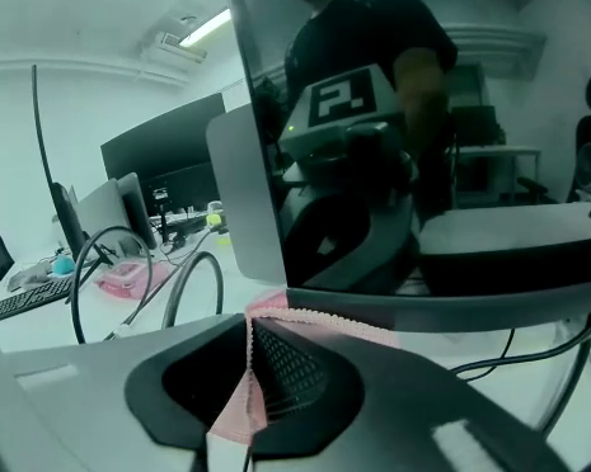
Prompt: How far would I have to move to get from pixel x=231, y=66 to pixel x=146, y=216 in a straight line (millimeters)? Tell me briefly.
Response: The real-world distance between pixel x=231, y=66 and pixel x=146, y=216 is approximately 3062 millimeters.

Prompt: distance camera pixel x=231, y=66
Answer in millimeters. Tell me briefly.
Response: In camera coordinates, pixel x=231, y=66 has a depth of 2139 millimeters.

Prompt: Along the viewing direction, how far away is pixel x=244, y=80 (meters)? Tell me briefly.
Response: Pixel x=244, y=80 is at a depth of 2.198 meters.

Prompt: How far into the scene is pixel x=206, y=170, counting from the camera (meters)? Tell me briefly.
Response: Pixel x=206, y=170 lies at roughly 0.590 meters from the camera.

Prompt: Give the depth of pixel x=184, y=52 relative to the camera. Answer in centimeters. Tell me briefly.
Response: In camera coordinates, pixel x=184, y=52 has a depth of 181.0 centimeters.

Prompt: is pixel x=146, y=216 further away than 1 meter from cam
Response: No.

